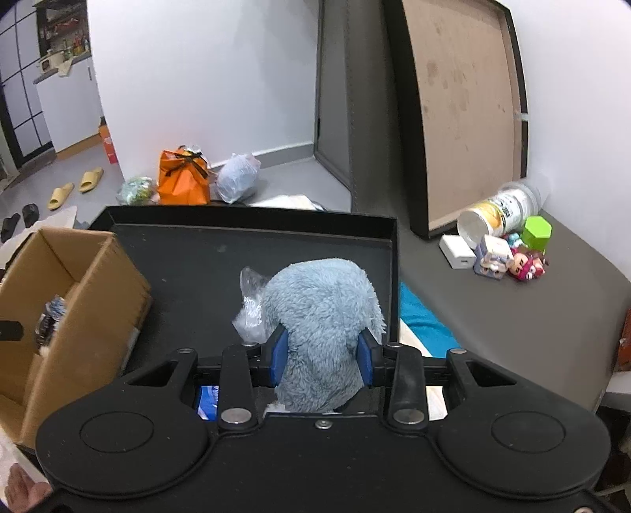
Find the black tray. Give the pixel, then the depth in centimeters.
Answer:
(252, 215), 31.9 centimeters

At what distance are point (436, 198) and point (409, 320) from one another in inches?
8.71

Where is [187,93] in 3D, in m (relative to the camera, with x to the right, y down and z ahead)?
(-0.527, -0.642, 0.920)

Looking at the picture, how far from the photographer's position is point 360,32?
281 millimetres

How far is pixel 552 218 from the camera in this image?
46.7 cm

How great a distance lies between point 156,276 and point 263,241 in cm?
13.2

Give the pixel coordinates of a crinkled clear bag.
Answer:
(251,316)

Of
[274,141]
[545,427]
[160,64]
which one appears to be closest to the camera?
[545,427]

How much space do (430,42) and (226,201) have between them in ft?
2.99

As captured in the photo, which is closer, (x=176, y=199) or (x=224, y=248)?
(x=224, y=248)

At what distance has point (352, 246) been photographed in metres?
0.31

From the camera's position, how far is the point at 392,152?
38.1cm

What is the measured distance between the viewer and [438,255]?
0.38 meters

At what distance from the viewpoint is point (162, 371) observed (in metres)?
0.08

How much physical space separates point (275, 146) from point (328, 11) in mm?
680

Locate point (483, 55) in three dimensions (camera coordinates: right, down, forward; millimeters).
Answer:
(284, -363, 372)

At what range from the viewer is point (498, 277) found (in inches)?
13.64

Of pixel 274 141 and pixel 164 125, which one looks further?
pixel 274 141

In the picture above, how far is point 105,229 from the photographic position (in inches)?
13.75

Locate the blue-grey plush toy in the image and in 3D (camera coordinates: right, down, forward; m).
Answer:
[323,316], at (0.000, 0.025, 0.129)
